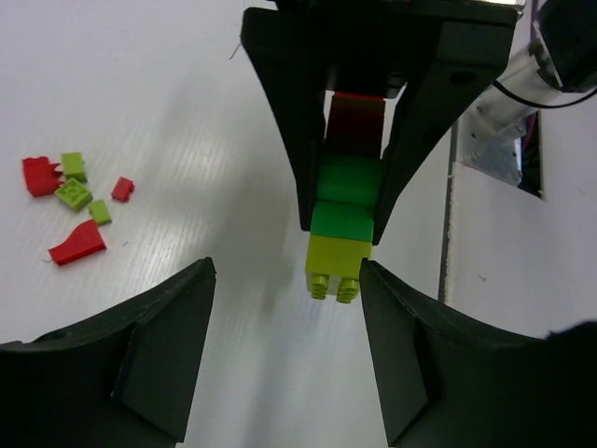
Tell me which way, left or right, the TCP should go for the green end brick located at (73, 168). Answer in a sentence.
I'm going with left.
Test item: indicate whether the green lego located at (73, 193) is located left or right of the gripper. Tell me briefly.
The green lego located at (73, 193)? left.
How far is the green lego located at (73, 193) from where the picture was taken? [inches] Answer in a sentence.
I'd estimate 10.0 inches.
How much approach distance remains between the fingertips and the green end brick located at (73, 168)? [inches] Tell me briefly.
Something like 4.4 inches.
